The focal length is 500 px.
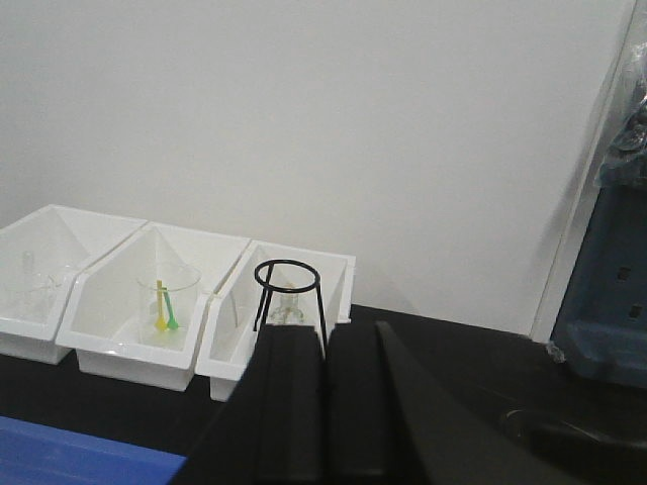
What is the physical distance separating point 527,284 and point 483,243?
0.313 feet

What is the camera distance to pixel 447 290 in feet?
2.583

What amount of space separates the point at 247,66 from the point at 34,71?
32.7 cm

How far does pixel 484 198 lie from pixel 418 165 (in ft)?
0.356

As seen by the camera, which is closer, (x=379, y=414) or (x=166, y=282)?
(x=379, y=414)

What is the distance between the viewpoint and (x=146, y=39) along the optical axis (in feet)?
2.340

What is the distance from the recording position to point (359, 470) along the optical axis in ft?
0.235

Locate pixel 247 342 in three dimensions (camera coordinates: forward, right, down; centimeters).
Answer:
(67.0, -10.0, 15.3)

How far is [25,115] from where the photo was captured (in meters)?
0.780

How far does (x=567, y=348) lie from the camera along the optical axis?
714mm

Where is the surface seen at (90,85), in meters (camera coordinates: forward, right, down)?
(0.749, -0.344, -0.212)

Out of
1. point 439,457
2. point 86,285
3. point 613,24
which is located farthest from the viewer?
point 613,24

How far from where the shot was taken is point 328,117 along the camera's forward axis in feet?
2.350

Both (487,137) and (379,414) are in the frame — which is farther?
(487,137)

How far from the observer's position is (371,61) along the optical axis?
2.236 ft

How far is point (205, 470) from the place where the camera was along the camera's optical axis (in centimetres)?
6.7

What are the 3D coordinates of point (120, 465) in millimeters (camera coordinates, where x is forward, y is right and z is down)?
(455, -181, 214)

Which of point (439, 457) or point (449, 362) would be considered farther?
point (449, 362)

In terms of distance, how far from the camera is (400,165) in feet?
2.384

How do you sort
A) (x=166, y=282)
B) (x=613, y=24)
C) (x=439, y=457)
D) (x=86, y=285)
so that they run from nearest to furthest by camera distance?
(x=439, y=457) → (x=86, y=285) → (x=613, y=24) → (x=166, y=282)

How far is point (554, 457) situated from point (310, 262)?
0.385 meters

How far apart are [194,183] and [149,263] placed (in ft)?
0.466

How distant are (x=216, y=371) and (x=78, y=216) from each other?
1.254 feet
